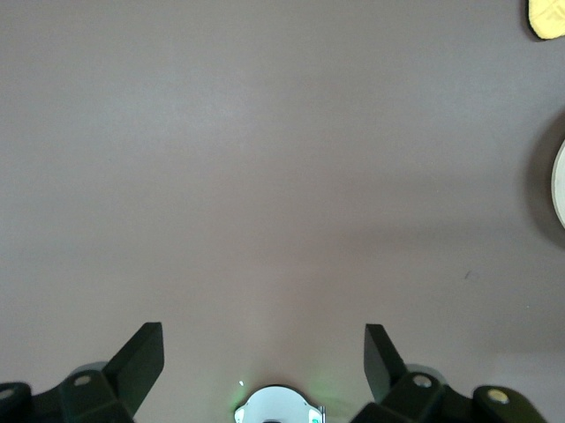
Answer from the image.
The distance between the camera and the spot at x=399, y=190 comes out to 62.9cm.
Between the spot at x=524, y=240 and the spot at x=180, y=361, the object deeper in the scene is the spot at x=180, y=361.
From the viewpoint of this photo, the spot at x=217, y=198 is 65.2cm away.
